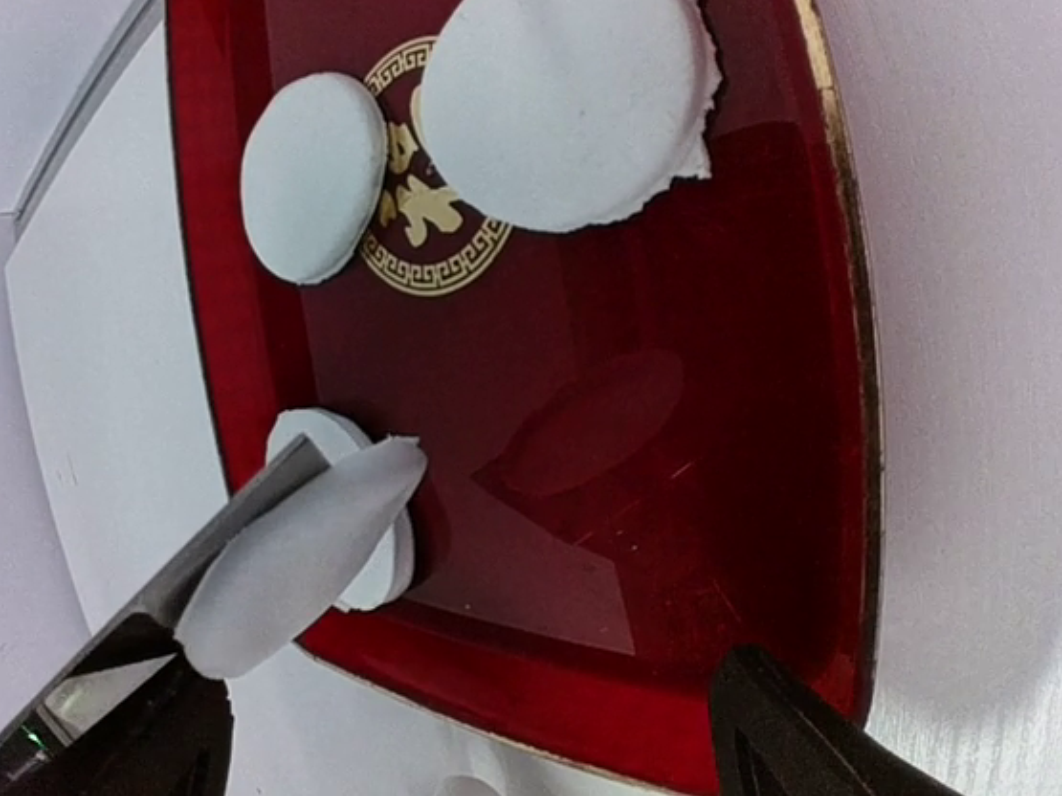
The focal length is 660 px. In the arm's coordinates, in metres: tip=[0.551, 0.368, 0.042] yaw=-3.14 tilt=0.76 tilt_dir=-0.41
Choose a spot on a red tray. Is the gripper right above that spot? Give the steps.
Red tray: pixel (643, 525)
Spot straight below the gripper: (607, 593)
Gap right in the picture ≈ 0.006 m
Gap up in the picture ≈ 0.016 m
Picture right, in the arm's axes = (cos(yaw), sin(yaw)) = (cos(-3.14), sin(-3.14)) = (-1.000, -0.002)
Picture up, in the arm's axes = (-sin(yaw), cos(yaw)) = (0.002, -1.000)
Move = gap right * picture right + gap up * picture up = 0.006 * (-1.000, -0.002) + 0.016 * (0.002, -1.000) = (-0.006, -0.016) m
Goal = tip + move = (0.551, 0.368) + (-0.006, -0.016) = (0.545, 0.352) m
Length of the move = sqrt((-0.006)^2 + (-0.016)^2) = 0.017 m
Lined up (within 0.02 m)? 0.017 < 0.02, so yes
